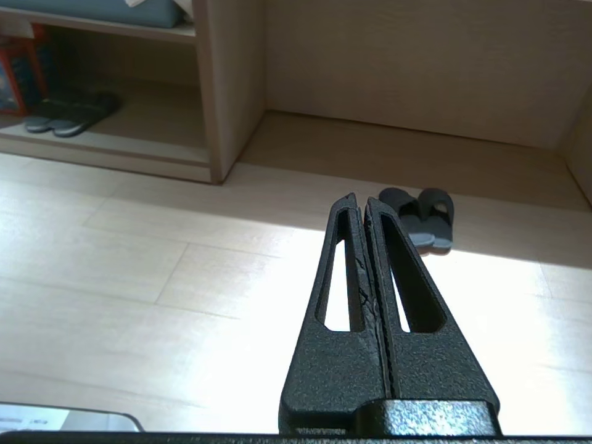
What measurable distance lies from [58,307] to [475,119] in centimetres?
143.0

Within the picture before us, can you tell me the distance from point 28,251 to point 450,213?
110.5cm

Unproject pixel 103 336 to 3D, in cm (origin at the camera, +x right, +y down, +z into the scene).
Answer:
(-39.1, 23.3, 84.2)

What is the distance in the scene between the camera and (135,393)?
2.461 ft

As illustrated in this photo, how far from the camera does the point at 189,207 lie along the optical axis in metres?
1.152

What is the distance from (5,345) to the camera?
829mm

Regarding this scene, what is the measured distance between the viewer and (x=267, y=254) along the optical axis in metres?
1.021

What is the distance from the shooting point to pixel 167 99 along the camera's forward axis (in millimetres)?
1468

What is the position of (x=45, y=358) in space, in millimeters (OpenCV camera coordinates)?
(-483, 265, 809)

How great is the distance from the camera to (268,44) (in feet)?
4.746

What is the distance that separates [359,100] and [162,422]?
1.232m

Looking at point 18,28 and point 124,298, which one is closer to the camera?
point 124,298

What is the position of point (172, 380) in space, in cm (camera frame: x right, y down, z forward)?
(-23.1, 29.9, 76.8)

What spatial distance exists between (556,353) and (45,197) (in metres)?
1.361

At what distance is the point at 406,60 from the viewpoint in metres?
1.377

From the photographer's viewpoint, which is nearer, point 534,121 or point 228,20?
point 228,20

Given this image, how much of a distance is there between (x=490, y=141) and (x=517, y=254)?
62.5 cm

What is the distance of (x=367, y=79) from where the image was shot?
4.748 feet

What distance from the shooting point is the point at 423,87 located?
4.663 ft

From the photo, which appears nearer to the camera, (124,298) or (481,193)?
(124,298)

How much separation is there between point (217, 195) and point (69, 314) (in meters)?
0.483
